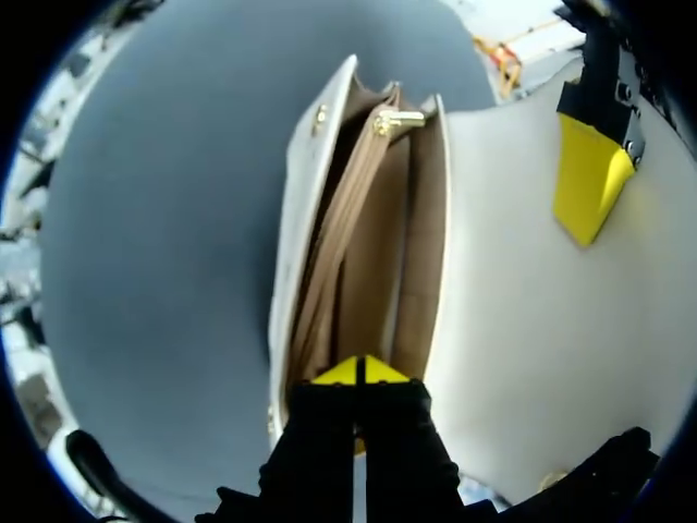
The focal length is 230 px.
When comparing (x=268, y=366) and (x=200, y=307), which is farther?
(x=268, y=366)

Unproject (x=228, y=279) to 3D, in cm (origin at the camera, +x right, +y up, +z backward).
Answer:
(-10.3, -0.6, -16.2)

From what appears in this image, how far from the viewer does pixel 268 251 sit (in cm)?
17.5

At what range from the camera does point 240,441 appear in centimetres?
16.2

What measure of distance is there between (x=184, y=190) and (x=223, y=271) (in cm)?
7.8

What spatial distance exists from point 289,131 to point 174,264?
15.0cm

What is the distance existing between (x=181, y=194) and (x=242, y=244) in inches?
2.81

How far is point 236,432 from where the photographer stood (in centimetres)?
16.2

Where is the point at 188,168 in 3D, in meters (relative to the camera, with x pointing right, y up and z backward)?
(-0.141, 0.086, -0.140)

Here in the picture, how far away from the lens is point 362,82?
0.203 meters

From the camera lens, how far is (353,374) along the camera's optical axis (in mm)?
90

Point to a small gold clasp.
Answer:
(400,121)

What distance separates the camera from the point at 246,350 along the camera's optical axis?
169mm

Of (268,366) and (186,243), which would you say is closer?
(186,243)

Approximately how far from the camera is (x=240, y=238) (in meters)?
0.165

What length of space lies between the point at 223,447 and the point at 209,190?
0.244m

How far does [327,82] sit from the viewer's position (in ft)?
0.609
